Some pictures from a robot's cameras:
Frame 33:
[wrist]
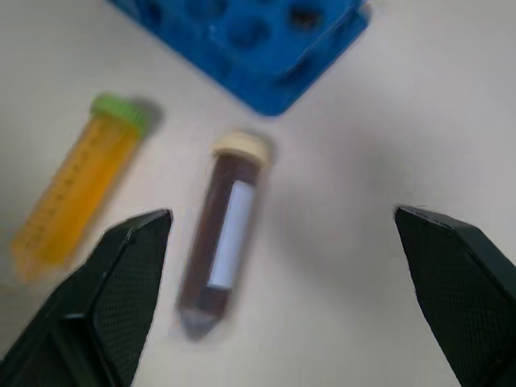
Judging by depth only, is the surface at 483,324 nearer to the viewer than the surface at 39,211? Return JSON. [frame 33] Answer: {"answer": true}
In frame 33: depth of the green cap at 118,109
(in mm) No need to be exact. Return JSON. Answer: {"answer_mm": 190}
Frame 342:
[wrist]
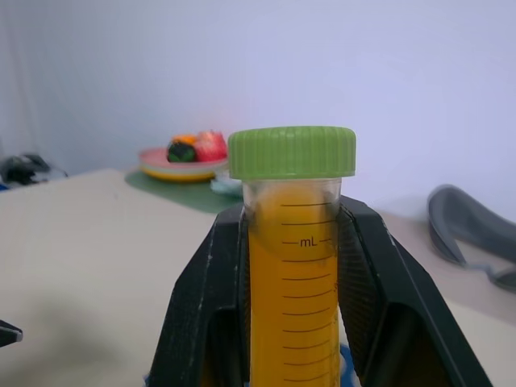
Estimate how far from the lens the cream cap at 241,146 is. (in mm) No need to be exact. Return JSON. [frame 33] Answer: {"answer_mm": 186}
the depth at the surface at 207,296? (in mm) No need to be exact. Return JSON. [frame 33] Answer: {"answer_mm": 163}
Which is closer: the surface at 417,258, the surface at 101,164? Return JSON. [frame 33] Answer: {"answer": "surface at 417,258"}
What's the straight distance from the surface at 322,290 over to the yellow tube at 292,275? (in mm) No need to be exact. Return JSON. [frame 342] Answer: {"answer_mm": 10}
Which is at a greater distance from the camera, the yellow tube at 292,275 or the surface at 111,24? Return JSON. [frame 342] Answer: {"answer": "surface at 111,24"}
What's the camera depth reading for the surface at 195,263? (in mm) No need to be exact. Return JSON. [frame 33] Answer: {"answer_mm": 169}
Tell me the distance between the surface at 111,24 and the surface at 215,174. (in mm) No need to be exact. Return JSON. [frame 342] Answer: {"answer_mm": 556}
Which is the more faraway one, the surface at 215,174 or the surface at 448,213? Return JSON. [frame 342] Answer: {"answer": "surface at 215,174"}
